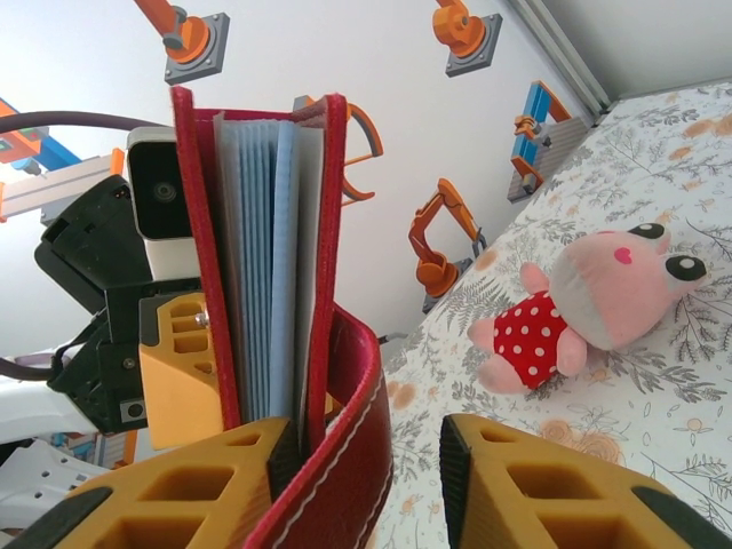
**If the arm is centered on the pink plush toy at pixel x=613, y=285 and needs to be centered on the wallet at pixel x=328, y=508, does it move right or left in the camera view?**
Left.

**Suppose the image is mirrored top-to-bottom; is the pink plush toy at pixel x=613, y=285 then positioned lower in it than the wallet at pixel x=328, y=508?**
Yes.

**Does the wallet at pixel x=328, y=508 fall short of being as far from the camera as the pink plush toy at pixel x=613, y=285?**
Yes.

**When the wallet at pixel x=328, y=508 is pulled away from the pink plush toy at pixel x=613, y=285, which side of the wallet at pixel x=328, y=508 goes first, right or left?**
Left.

